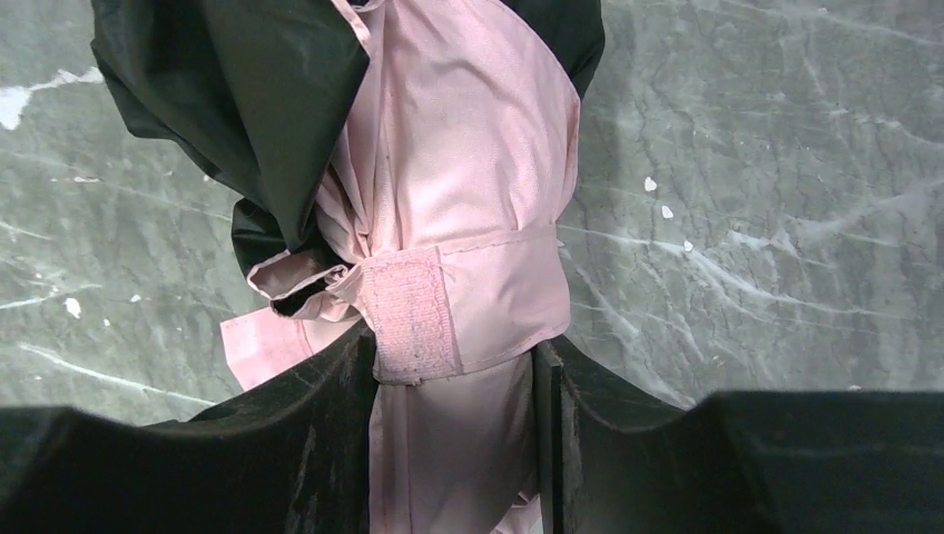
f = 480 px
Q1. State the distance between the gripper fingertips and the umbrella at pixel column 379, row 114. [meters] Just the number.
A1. 0.07

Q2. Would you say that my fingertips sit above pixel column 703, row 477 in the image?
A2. yes

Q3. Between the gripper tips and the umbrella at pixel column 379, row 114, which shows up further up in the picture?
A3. the umbrella at pixel column 379, row 114

